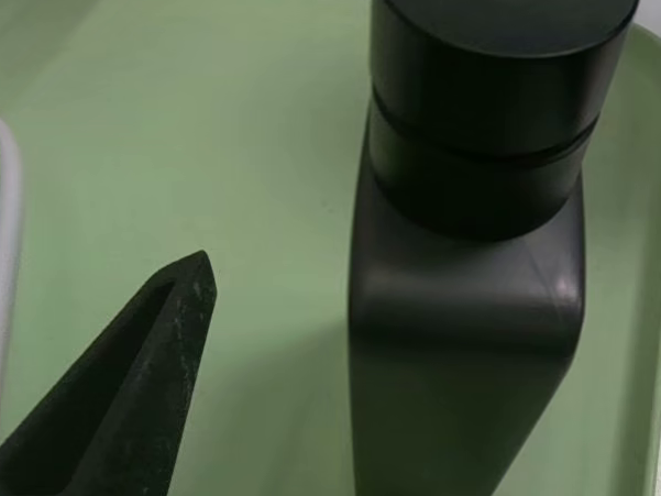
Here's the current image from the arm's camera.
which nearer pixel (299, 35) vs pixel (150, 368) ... Pixel (150, 368)
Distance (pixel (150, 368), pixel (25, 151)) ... 7 inches
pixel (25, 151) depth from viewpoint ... 10 inches
